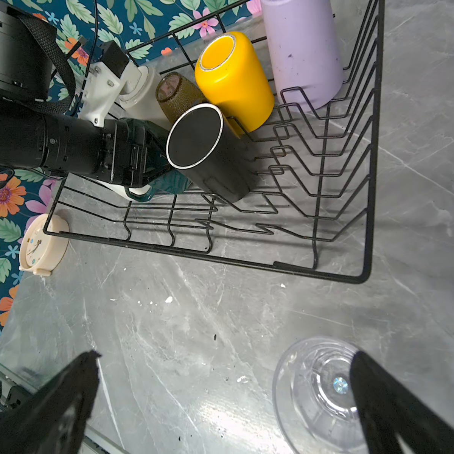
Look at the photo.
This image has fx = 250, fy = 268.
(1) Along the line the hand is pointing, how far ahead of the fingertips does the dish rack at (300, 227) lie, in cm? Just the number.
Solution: 22.1
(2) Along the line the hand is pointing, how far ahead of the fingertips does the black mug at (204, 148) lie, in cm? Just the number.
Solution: 21.6
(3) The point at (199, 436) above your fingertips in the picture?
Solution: no
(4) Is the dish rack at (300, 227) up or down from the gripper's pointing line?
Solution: down
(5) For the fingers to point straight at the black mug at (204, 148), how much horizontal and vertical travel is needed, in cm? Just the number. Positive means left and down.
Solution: (1.3, -2.7)
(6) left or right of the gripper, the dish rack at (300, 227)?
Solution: right
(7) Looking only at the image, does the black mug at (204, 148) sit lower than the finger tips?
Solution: no
